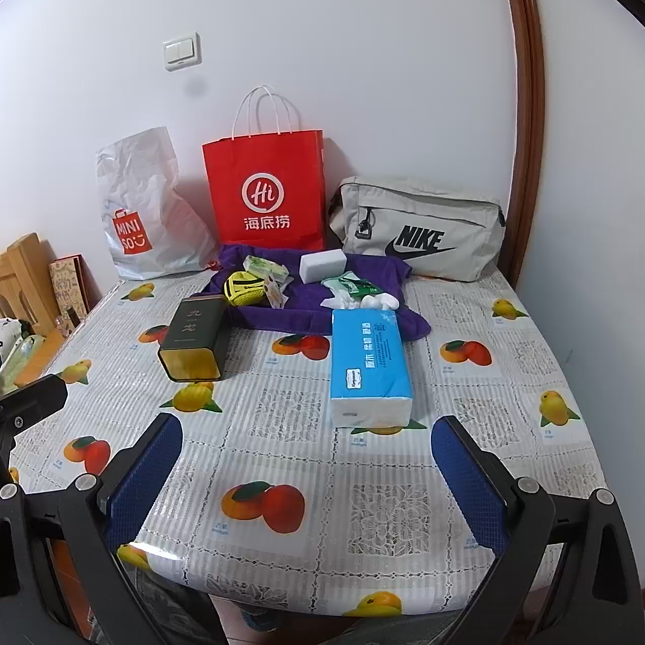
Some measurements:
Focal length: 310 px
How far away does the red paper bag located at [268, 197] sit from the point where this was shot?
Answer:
58.9cm.
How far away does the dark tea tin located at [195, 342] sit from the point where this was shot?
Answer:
38.3cm.
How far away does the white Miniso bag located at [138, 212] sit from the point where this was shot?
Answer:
52.5cm.
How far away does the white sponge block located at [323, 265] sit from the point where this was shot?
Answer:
56.4cm.
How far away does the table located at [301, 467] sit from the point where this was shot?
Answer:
31.0cm.
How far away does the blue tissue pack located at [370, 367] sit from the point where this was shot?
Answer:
33.9cm.
